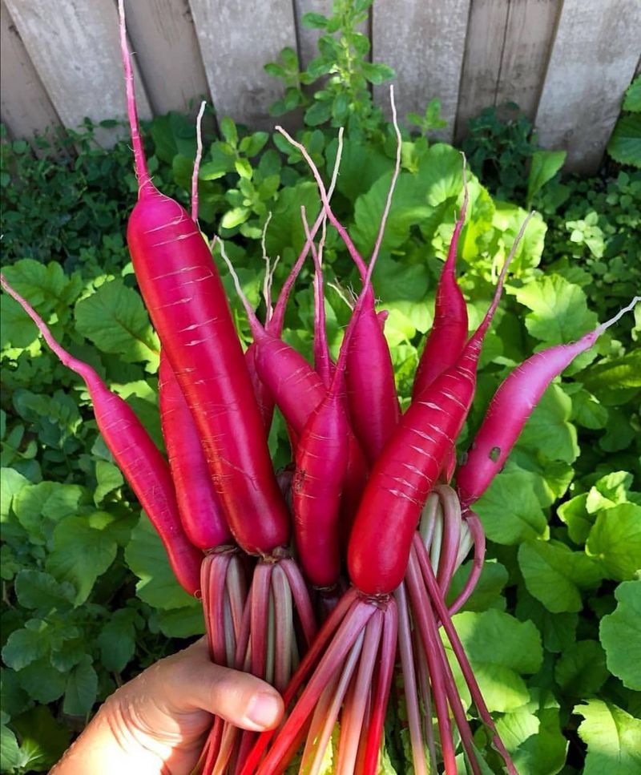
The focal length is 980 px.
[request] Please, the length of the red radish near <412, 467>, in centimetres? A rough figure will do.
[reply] 21cm, roughly.
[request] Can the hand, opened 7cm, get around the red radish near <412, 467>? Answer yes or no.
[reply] Yes.
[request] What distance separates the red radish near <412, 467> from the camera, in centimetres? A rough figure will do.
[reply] 51cm or so.
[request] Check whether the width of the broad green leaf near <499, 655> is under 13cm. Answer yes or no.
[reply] Yes.
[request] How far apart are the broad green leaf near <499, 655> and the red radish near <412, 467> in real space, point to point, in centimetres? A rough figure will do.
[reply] Somewhere around 27cm.
